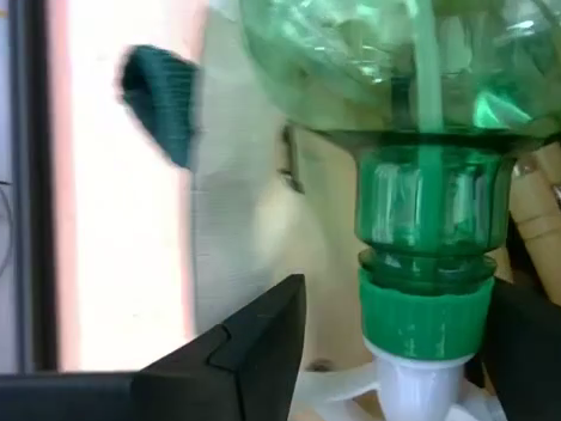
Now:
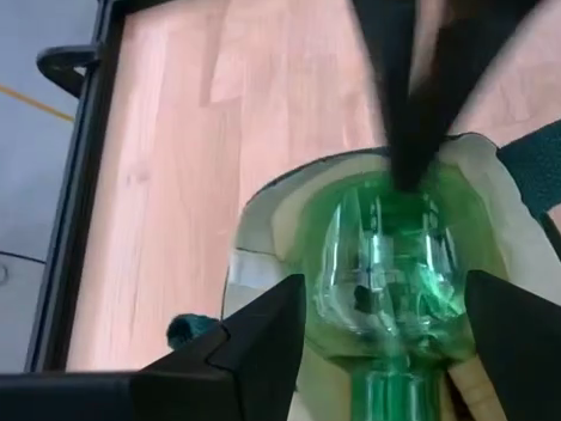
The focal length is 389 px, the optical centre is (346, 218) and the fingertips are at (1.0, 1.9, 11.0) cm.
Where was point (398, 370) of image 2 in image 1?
[437, 160]
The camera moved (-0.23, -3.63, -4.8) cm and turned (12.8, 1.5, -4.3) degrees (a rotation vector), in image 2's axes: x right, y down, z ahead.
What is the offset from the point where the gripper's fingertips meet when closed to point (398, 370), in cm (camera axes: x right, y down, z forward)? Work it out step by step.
In image 1: (437, 160)
Lens distortion: small
With the camera's turn undone = (437, 160) rotated by (-12.8, -1.5, 4.3) degrees = (427, 254)
Shift in y = 254 - 370 = -116 px
Pixels from centre = 254 - 218 = 36 px
Depth = (focal length × move down - pixels from centre × move ahead) / shift = (389 × (-3.63) - 36 × (-4.8)) / (-116) = (-1412.07 - (-172.8)) / (-116) = -1239.27 / (-116) = 10.7 cm
Right of the camera = (x - centre x) × depth / focal length = (398 - 346) × 10.7 / 389 = 1.4 cm
Down from the camera = (y - centre y) × depth / focal length = (370 - 218) × 10.7 / 389 = 4.2 cm
From the fingertips = (right, down, depth) - fingertips = (1.4, 4.2, 10.7) - (1.0, 1.9, 11.0) = (0.4, 2.3, -0.3) cm
Would the fingertips close on that exact spot? no
